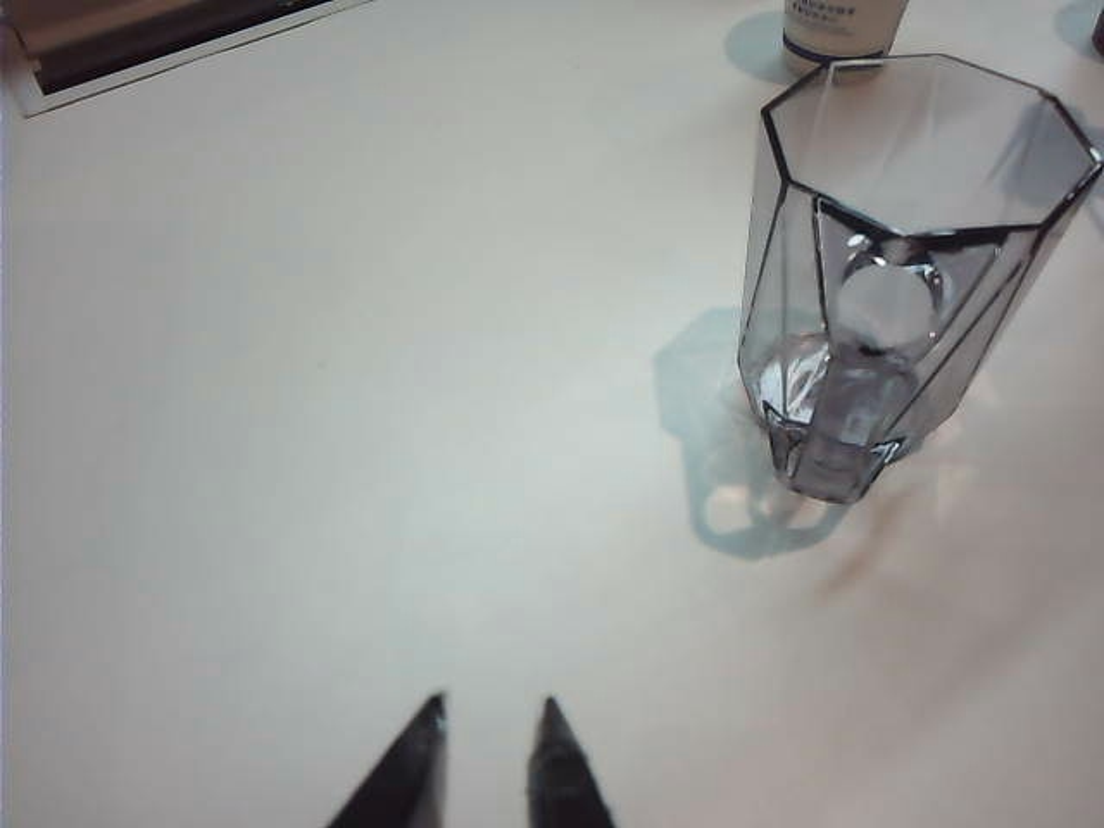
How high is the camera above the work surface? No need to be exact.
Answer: The camera is 22 cm above the work surface.
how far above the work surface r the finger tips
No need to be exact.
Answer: The fingertips are 12 cm off the work surface.
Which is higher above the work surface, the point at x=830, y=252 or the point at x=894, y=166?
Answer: Of the point at x=830, y=252 and the point at x=894, y=166, the point at x=830, y=252 is higher.
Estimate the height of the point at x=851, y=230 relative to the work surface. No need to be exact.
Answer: Measured up from the work surface, the point at x=851, y=230 is at 10 cm.
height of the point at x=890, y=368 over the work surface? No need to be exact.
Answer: Relative to the work surface, the height of the point at x=890, y=368 is 9 cm.
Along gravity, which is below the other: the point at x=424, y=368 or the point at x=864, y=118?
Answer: Of the point at x=424, y=368 and the point at x=864, y=118, the point at x=424, y=368 is lower.
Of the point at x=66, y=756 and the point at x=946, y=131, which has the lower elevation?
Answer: The one that's lower is the point at x=66, y=756.
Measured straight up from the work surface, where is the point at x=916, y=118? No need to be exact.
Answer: Relative to the work surface, the height of the point at x=916, y=118 is 9 cm.
